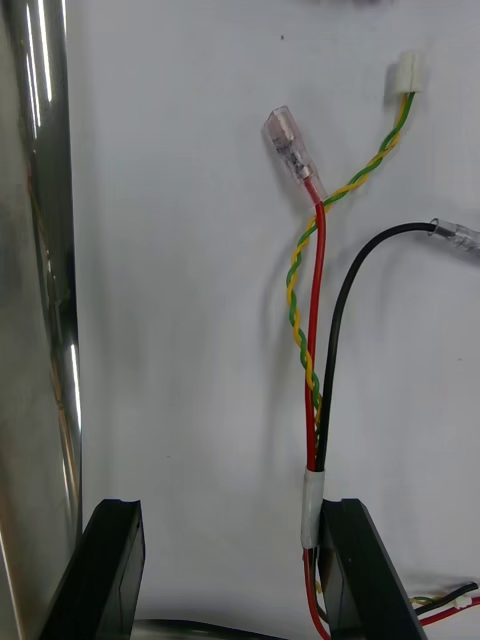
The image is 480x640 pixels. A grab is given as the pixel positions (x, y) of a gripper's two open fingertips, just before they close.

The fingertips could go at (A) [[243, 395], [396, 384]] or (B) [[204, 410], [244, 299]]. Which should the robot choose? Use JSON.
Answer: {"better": "A", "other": "misses"}

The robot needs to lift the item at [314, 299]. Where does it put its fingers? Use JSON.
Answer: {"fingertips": [[298, 438], [345, 331]]}

